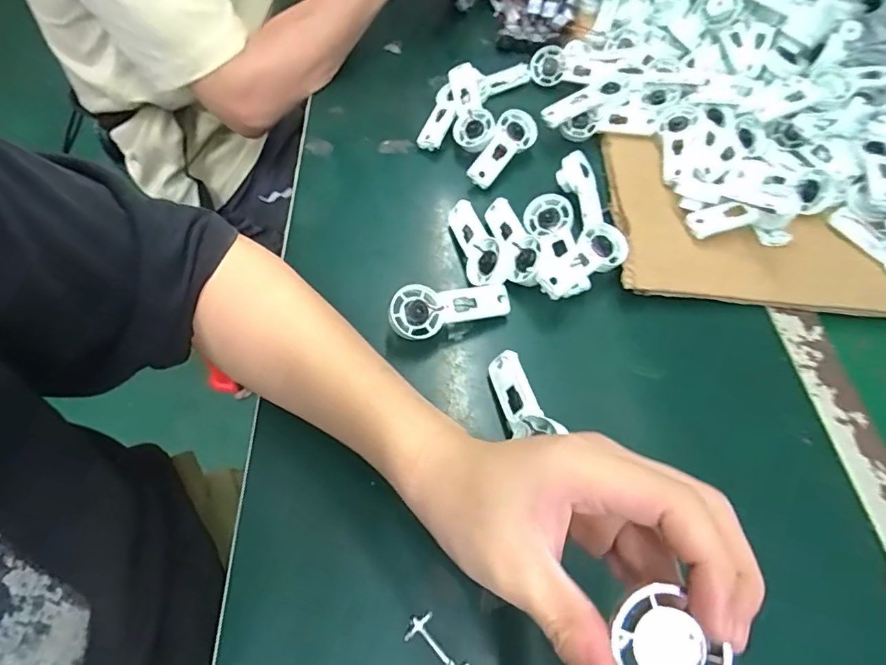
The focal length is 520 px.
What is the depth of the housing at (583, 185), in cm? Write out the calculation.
Edges: (561, 160), (614, 269)
Real size ≈ 10.5 cm
Apparent size = √((614 - 561)² + (269 - 160)²) = 121 px
Distance = focal length × real size / apparent size = 520 × 10.5 / 121 = 45.1 cm
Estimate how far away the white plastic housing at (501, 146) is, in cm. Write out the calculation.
Edges: (527, 112), (481, 188)
Real size ≈ 8.6 cm
Apparent size = √((527 - 481)² + (188 - 112)²) = 89 px
Distance = focal length × real size / apparent size = 520 × 8.6 / 89 = 50.2 cm
